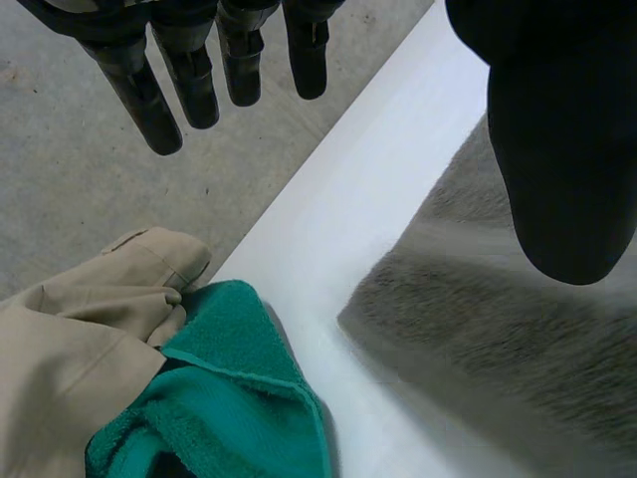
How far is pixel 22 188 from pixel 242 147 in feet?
1.098

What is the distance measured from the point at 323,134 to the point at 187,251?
0.417m

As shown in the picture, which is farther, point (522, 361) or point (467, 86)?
point (467, 86)

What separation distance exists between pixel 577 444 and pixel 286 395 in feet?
0.516

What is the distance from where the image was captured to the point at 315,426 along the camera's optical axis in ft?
0.748

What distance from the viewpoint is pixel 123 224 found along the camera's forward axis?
635 mm

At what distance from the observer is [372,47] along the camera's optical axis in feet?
2.322

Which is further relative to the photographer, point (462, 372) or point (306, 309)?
point (306, 309)

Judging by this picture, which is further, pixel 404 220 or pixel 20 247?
pixel 20 247

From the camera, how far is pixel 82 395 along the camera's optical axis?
21.9 cm

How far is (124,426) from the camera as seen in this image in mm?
231

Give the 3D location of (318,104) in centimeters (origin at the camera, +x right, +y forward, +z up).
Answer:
(-0.3, 69.7, 24.7)

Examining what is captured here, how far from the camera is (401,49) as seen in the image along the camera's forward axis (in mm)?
688

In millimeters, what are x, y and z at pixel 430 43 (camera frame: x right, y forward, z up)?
(164, 572, 293)

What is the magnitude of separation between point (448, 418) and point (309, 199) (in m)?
0.399

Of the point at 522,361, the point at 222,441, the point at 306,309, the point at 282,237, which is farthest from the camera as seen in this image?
the point at 282,237

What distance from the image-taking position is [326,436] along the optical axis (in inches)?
9.47

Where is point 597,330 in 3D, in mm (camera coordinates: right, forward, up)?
(125, 175, -40)

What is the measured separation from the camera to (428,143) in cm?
37.9

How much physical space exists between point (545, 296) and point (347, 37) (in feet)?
2.067

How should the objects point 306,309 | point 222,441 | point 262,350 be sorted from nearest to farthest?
point 222,441 → point 262,350 → point 306,309

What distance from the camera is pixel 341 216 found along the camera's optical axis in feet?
1.414

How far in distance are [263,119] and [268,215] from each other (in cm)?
16.7
